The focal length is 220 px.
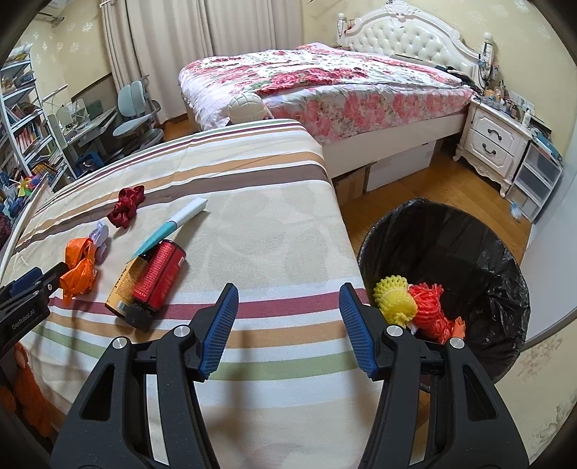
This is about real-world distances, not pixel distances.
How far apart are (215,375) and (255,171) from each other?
8.12 inches

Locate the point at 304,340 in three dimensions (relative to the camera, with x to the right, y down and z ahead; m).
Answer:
(0.009, 0.066, 0.125)

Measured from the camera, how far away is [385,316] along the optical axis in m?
0.246

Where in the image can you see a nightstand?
[494, 144]

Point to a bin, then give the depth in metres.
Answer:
(451, 253), 0.285 metres

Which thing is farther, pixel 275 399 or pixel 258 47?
pixel 258 47

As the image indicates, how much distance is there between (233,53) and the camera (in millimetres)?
2022

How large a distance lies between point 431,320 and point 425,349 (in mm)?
228

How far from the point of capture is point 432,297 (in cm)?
24.6

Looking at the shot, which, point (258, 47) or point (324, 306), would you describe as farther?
point (258, 47)

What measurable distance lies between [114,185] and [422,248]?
0.519 metres

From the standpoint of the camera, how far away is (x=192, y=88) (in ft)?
2.876

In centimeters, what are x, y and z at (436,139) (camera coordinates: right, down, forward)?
(93.0, -59.7, 109.3)

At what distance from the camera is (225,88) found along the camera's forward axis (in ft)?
1.909

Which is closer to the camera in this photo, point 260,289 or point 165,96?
point 260,289

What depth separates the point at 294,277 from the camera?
0.508ft

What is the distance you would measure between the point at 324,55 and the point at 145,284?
207.1 centimetres

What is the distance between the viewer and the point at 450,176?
1228 millimetres

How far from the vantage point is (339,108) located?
0.641 meters

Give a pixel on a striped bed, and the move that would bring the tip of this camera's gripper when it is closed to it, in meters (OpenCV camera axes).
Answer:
(252, 224), offset (-0.033, -0.044, 0.061)
